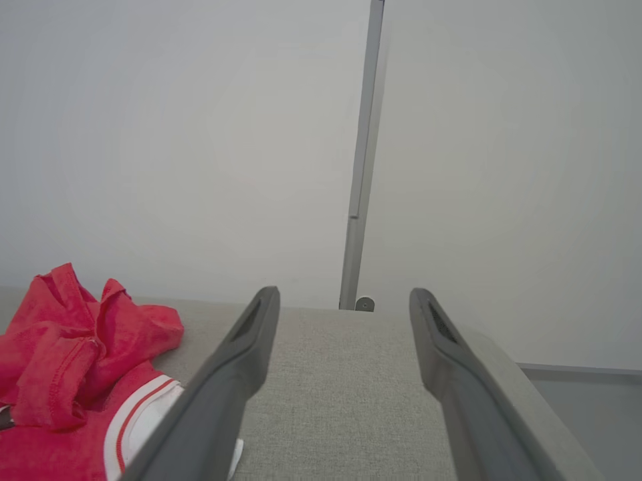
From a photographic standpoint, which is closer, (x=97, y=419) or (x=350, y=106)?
(x=97, y=419)

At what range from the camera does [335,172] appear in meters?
0.599

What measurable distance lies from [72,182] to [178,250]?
0.214 metres

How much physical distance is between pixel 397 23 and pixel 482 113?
22.4 cm

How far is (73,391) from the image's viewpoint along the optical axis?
236mm

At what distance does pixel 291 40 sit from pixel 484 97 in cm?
35.8

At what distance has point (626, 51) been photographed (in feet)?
1.807

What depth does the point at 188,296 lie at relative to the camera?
0.694m

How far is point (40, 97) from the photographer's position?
1.789 ft

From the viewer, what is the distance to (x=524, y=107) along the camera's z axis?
23.34 inches

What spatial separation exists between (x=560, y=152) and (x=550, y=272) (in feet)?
0.886

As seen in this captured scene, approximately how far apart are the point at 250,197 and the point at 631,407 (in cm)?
115.9

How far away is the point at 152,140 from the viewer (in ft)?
1.891

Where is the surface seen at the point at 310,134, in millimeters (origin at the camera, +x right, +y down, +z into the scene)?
(-18, -183, 572)

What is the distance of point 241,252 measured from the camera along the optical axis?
660 millimetres

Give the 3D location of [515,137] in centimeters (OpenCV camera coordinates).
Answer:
(37.6, -19.9, 61.3)

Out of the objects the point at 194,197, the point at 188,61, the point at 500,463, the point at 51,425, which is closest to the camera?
the point at 500,463

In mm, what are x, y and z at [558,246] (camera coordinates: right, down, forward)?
(523, 14, 693)

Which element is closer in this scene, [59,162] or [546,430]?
[546,430]

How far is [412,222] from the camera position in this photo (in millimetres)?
681

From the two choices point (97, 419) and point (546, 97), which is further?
point (546, 97)

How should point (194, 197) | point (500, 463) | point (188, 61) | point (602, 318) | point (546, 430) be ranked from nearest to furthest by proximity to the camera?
point (500, 463), point (546, 430), point (188, 61), point (194, 197), point (602, 318)

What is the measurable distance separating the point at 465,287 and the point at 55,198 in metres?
0.843
